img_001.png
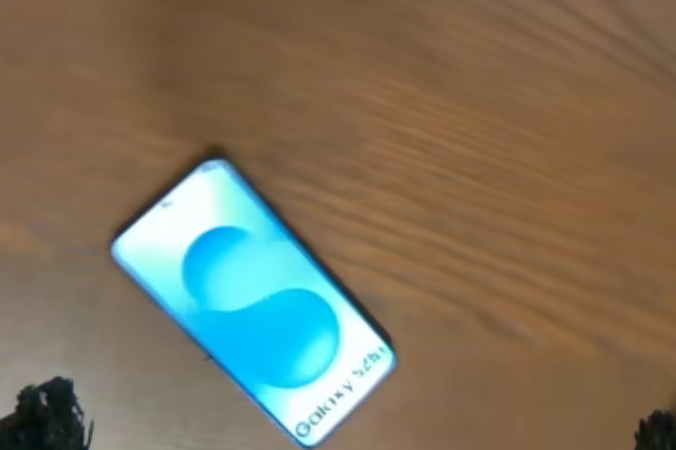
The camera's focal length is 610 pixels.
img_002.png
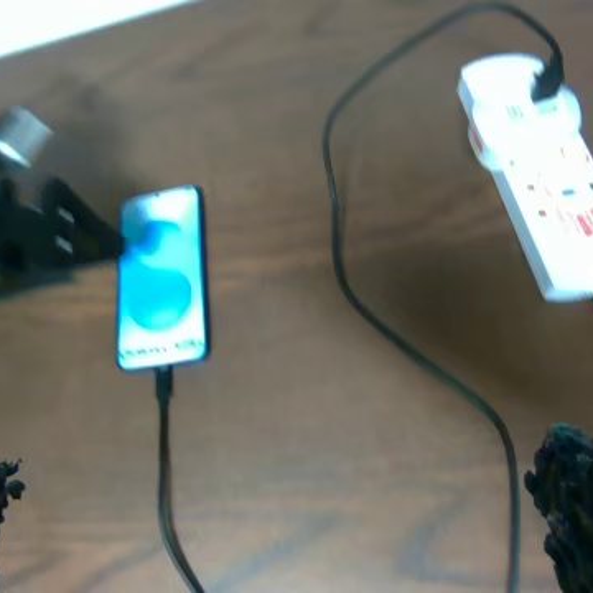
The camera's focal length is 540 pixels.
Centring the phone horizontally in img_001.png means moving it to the right.
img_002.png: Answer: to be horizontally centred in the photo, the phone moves right.
